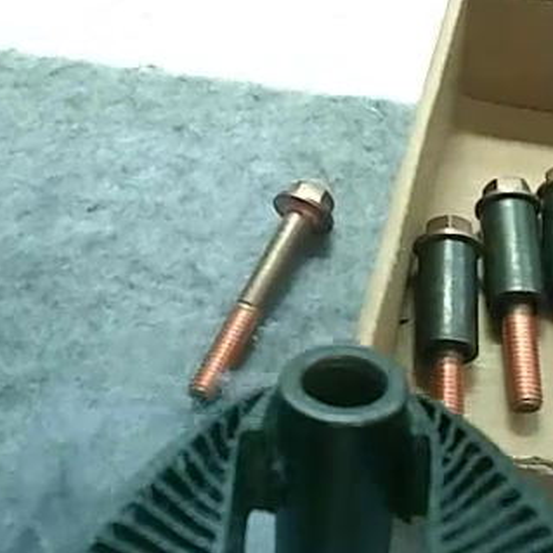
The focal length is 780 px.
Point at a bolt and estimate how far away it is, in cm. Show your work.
Position in the image: (304, 205)
Edges: (206, 352), (323, 184)
Size in pixels = sqrt((323 - 206)^2 + (352 - 184)^2) = 205 px
True size ≈ 6.3 cm
Depth = focal length * true size / size in pixels = 780 * 6.3 / 205 = 24.0 cm
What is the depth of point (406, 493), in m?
0.117
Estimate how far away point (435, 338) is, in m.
0.214
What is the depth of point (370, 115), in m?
0.285
